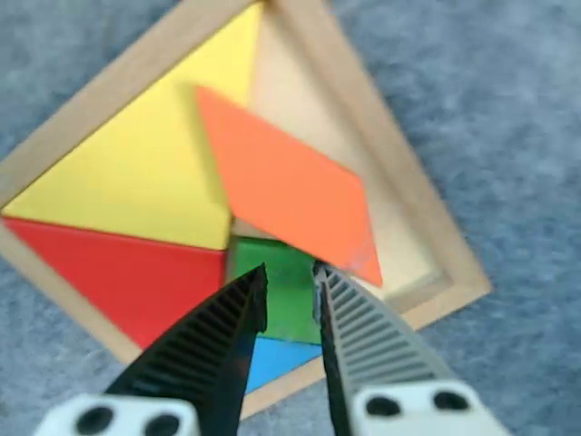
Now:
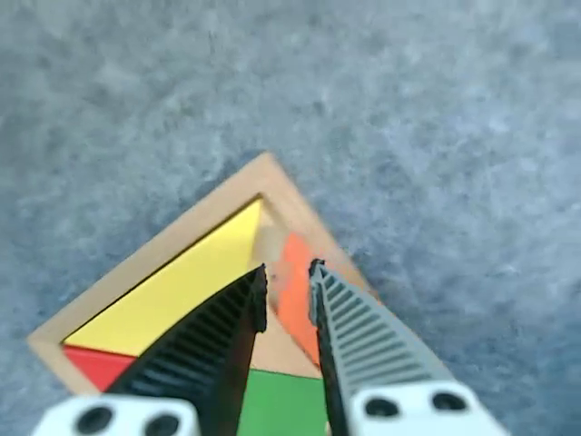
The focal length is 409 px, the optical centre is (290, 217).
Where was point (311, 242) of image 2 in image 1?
[337, 73]
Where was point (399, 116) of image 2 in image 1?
out of view
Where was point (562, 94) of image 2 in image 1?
out of view
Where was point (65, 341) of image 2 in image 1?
[3, 213]
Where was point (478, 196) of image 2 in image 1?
[574, 11]
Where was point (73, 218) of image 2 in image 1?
[1, 39]
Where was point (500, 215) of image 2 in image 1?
out of view
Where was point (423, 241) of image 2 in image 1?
[490, 77]
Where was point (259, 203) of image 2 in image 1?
[262, 11]
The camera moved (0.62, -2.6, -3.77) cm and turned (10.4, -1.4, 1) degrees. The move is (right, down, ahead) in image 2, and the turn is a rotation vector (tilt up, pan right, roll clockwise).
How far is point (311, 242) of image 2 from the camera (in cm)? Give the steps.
Same point in image 1: (337, 73)
Lens distortion: small
Corrected for the turn = (337, 73) rotated by (-10.4, 1.4, -1) degrees = (343, 151)
Parallax in y = 151 - 242 = -91 px
Pixels from centre = 151 - 217 = -66 px
Depth = (focal length × move down - pixels from centre × move ahead) / parallax = (409 × (-2.6) - (-66) × (-3.77)) / (-91) = (-1063.4 - 248.82) / (-91) = -1312.22 / (-91) = 14.4 cm
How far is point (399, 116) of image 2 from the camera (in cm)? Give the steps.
Same point in image 1: out of view, so can't triangulate
Depth ≈ 14.0 cm
